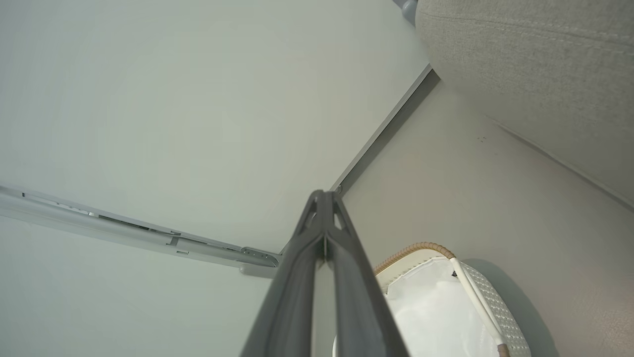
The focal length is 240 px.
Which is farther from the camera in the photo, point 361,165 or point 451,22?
point 361,165

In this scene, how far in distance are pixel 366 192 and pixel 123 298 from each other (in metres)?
0.804

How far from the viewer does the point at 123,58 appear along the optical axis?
1.828ft

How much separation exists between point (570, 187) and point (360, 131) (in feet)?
1.737

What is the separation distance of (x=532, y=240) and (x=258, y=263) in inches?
35.99

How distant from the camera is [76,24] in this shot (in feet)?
1.614

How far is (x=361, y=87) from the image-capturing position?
27.44 inches

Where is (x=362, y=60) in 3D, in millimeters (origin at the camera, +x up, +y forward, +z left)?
(370, 654, -123)

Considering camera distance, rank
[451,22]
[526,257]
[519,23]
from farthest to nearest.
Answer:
1. [526,257]
2. [451,22]
3. [519,23]

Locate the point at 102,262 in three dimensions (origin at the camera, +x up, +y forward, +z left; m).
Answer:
(-0.195, 0.680, 0.631)

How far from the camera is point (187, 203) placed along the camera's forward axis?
2.834 ft

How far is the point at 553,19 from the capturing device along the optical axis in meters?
0.172

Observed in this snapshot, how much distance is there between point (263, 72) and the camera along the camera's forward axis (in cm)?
63.9

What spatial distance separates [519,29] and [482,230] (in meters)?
0.396

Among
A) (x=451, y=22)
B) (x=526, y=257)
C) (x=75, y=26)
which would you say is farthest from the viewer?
(x=75, y=26)

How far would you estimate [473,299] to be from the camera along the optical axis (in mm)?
308

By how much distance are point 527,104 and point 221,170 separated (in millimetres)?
780

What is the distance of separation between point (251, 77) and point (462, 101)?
1.871 ft

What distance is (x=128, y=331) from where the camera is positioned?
23.59 inches

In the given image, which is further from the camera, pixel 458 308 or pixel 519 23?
pixel 458 308

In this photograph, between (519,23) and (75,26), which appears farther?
(75,26)

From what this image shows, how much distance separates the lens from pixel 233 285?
87.0cm

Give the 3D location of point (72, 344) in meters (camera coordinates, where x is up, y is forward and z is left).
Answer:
(-0.347, 0.520, 0.574)
